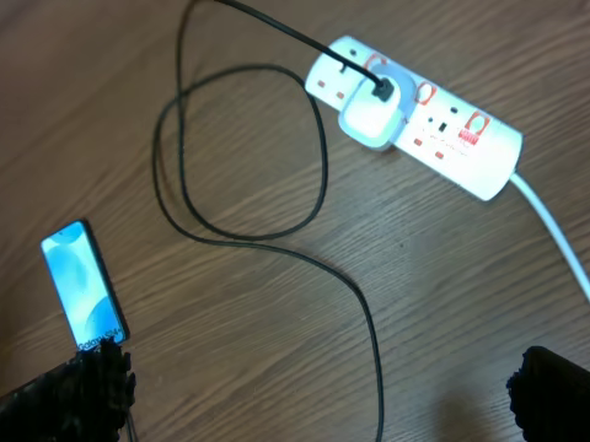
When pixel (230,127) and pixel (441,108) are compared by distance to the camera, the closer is pixel (441,108).
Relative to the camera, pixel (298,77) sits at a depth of 41.0 centimetres.
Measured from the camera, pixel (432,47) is 36.4 centimetres away.
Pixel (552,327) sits 33.4 centimetres from the camera.
